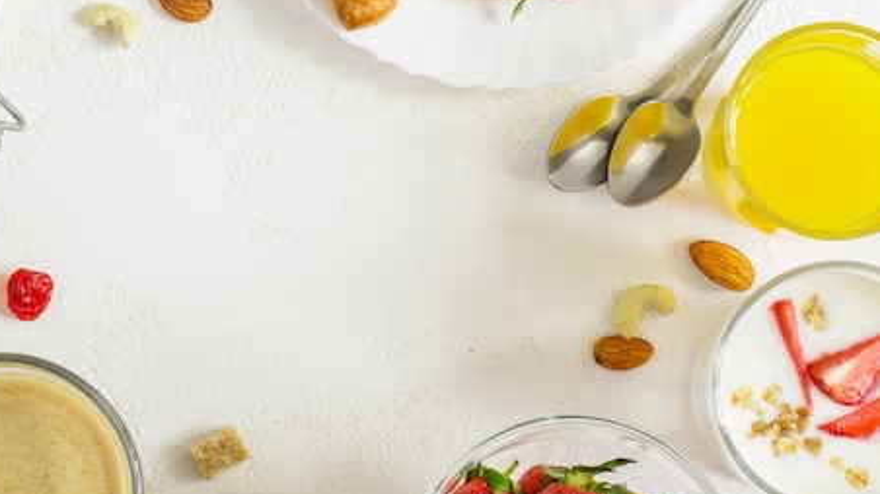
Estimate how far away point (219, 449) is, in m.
0.561
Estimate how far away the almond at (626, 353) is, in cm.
57.2
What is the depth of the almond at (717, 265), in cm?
57.3
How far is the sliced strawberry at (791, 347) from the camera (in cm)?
56.0
